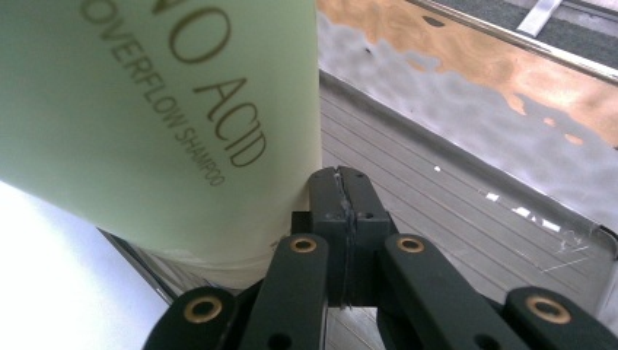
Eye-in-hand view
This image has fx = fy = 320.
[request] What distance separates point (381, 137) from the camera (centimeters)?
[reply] 20
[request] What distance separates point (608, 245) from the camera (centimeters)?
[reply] 16
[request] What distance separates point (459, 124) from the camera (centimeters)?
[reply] 18
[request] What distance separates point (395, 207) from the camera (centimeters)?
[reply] 17
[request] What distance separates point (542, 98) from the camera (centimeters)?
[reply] 13
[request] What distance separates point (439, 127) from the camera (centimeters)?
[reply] 19
